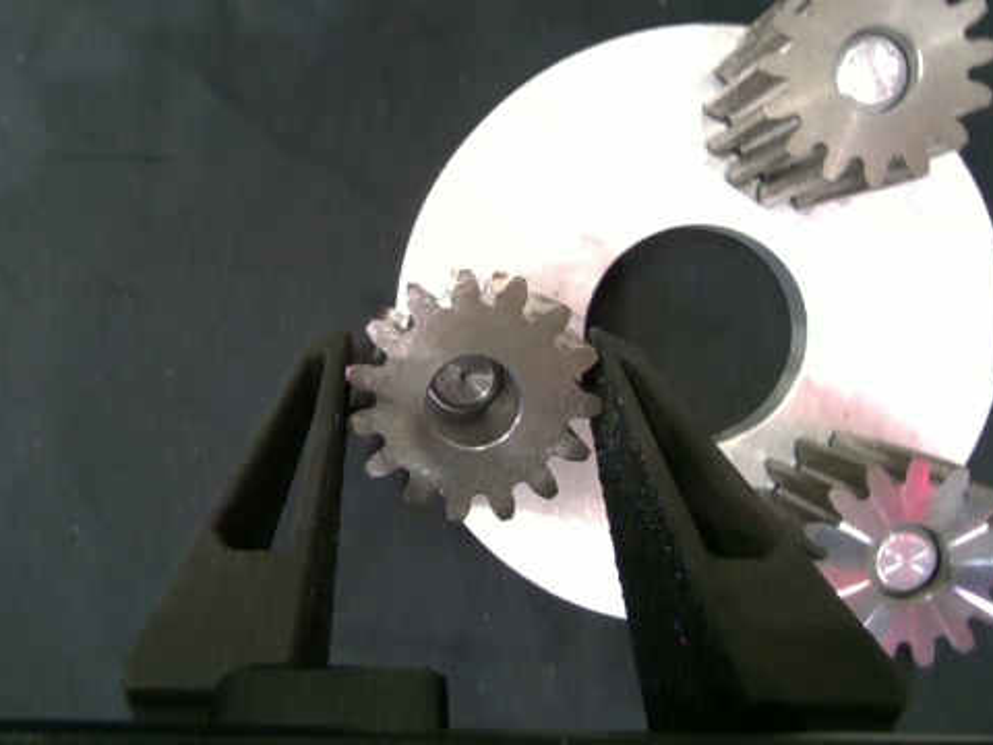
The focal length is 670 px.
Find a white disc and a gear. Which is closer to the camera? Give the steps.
White disc: pixel (582, 172), depth ≈ 15.9 cm
Gear: pixel (495, 338), depth ≈ 10.8 cm
Compare the depths: 10.8 < 15.9
Answer: gear
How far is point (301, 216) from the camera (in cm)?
16.7
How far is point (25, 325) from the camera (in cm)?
17.1
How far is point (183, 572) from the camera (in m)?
0.074
